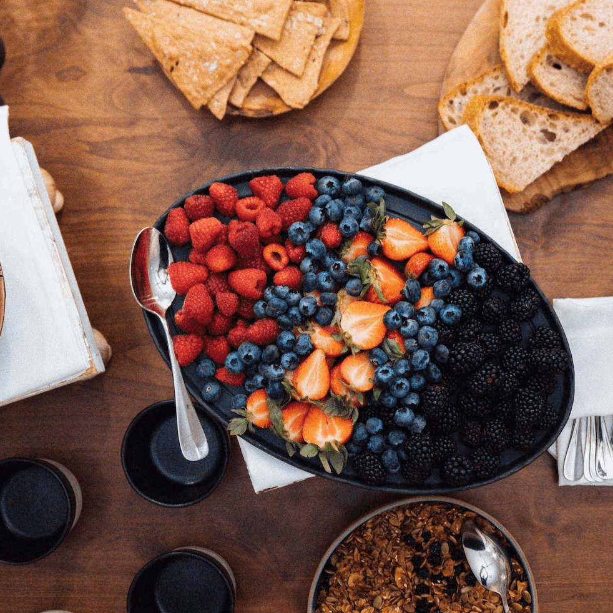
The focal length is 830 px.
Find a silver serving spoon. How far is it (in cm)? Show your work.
Pixel: (160, 306)
Edges: (142, 233), (197, 459)
Apparent size = √((197 - 142)² + (459 - 233)²) = 233 px
Real size ≈ 19.0 cm
Distance = focal length × real size / apparent size = 830 × 19.0 / 233 = 67.7 cm
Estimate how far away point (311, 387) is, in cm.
65.4
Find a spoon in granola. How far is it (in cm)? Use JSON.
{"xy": [497, 583], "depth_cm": 73.4}
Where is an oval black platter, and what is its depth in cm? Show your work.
Pixel: (419, 217)
Edges: (155, 226), (555, 440)
Apparent size = √((555 - 155)² + (440 - 226)²) = 454 px
Real size ≈ 36.7 cm
Distance = focal length × real size / apparent size = 830 × 36.7 / 454 = 67.1 cm
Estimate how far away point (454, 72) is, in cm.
79.5
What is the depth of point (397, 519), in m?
0.770
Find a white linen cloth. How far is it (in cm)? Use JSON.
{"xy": [18, 243], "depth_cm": 70.6}
